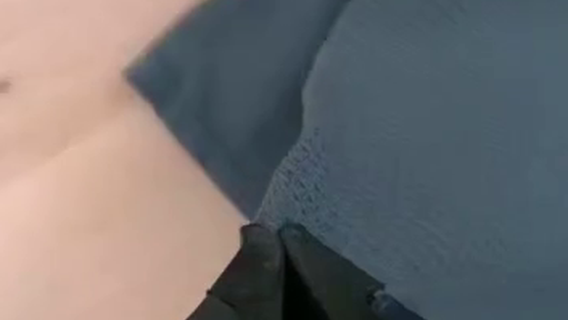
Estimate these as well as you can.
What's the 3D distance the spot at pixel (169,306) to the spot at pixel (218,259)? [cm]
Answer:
About 2.9 centimeters apart.
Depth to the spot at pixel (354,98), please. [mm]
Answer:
That's 228 millimeters.
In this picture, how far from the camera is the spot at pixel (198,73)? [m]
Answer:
Close to 0.213 meters.
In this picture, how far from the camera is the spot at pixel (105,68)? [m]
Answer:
The depth is 0.202 meters.
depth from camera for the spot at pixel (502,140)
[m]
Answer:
I'd say 0.247 meters.
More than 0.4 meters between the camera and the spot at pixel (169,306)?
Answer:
no
